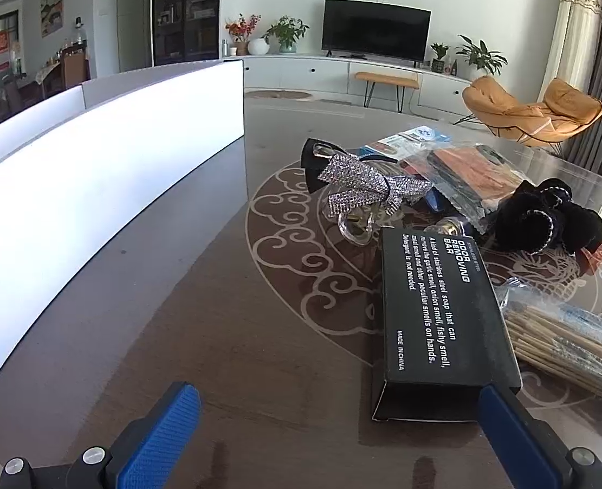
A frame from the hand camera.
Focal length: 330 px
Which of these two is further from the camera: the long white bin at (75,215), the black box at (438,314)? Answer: The long white bin.
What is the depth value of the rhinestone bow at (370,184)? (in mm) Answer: 197 mm.
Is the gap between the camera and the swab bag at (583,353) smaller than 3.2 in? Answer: No.
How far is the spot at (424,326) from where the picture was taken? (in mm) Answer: 127 mm.
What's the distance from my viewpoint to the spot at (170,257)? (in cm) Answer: 21.8 cm.
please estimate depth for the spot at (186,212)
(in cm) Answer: 26.4 cm.
